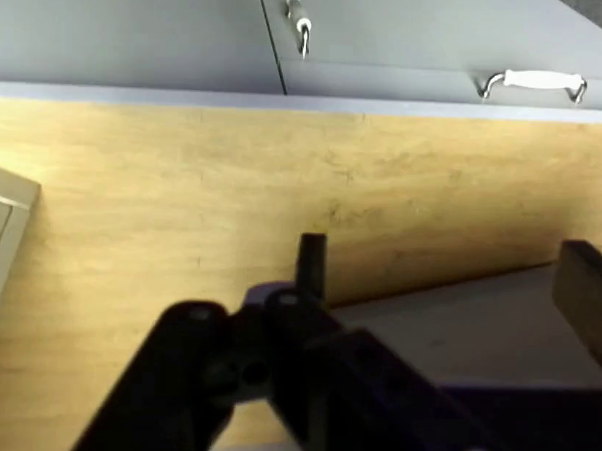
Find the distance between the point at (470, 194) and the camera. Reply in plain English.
About 24.0 inches.
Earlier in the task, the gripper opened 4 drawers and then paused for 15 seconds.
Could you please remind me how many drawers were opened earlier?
4 drawers
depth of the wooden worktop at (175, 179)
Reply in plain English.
Roughly 20.7 inches from the viewpoint.
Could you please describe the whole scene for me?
A dark gripper reaches in from the bottom of the view over a light wooden surface. Along the top are grey panels with metal and white handles, and there is a pale object at the left edge. A greyish object lies at the lower right, partly hidden by the gripper.
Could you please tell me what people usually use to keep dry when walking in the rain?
An umbrella or a raincoat
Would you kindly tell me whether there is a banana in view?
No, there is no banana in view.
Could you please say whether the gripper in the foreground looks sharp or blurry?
The gripper looks dark and rather blurry.
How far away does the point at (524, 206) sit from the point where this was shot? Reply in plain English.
Roughly 25.1 inches.
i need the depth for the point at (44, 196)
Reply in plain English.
20.2 inches.
